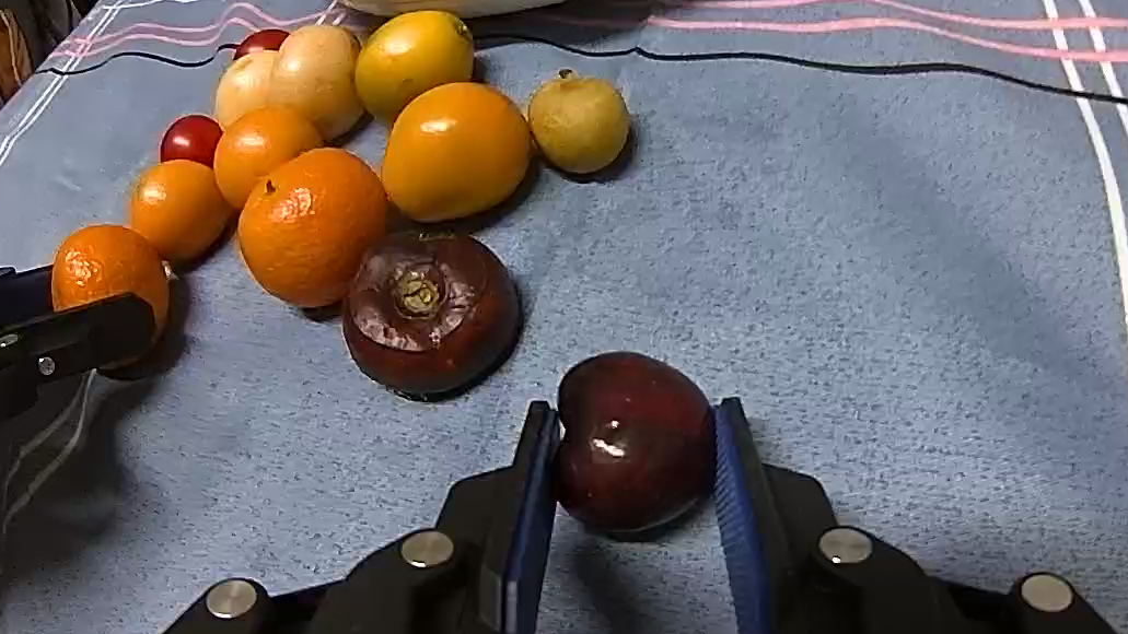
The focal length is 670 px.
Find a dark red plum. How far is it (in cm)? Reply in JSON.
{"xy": [635, 442], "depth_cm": 10.9}
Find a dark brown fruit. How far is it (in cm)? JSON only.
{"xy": [432, 314], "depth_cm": 14.6}
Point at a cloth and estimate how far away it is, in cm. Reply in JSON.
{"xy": [1086, 194], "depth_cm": 14.5}
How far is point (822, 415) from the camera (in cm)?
13.0
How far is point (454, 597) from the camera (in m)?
0.071
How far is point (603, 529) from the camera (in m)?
0.114
